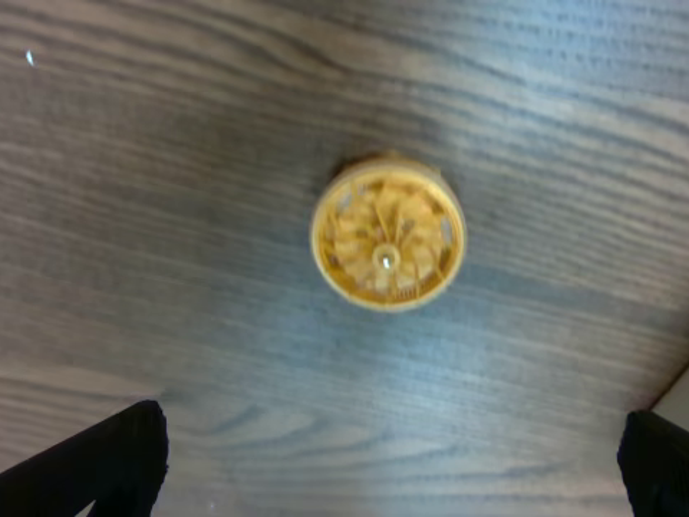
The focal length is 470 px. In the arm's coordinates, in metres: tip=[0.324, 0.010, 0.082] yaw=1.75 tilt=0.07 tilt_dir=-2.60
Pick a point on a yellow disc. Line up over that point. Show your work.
Yellow disc: at (389, 220)
Spot straight below the gripper: (399, 282)
Gap right in the image ≈ -0.003 m
Gap up in the image ≈ 0.022 m
Image right, in the arm's axes = (cos(yaw), sin(yaw)) = (cos(1.75), sin(1.75)) = (-0.178, 0.984)
Image up, in the arm's axes = (-sin(yaw), cos(yaw)) = (-0.984, -0.178)
Move = gap right × image right + gap up × image up = -0.003 × (-0.178, 0.984) + 0.022 × (-0.984, -0.178) = (-0.021, -0.007) m
Goal = tip + move = (0.324, 0.010) + (-0.021, -0.007) = (0.303, 0.003) m
Length of the move = √((-0.021)² + (-0.007)²) = 0.022 m
Lined up before the move (within 0.02 m)? 0.022 ≥ 0.02, so no
